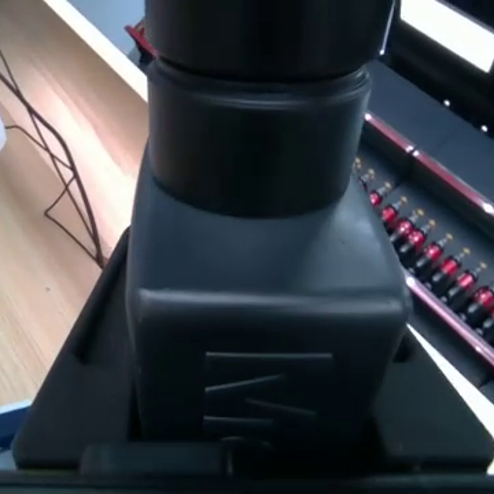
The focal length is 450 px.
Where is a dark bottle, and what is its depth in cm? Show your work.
Position in the image: (465, 280)
Opposite edges: (446, 303), (481, 263)
Span in pixels = sqrt((481 - 446)^2 + (303 - 263)^2) = 53 px
Actual span ≈ 19.0 cm
Depth = focal length * actual span / span in pixels = 450 * 19.0 / 53 = 161.3 cm
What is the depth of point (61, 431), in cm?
6.7
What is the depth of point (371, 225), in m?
0.061
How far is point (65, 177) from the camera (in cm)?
56.4
